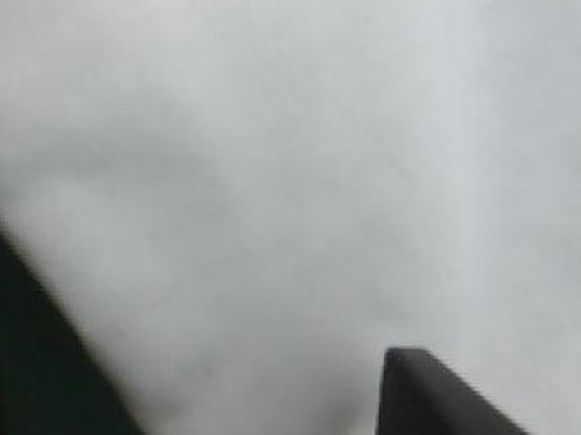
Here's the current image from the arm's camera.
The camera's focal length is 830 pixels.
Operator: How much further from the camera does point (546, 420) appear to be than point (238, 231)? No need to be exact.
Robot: Around 34 mm.
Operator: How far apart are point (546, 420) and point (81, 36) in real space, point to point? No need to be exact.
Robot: Around 106 mm.
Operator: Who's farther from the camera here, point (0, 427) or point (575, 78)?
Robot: Point (575, 78).
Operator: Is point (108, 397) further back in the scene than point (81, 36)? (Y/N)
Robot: Y.
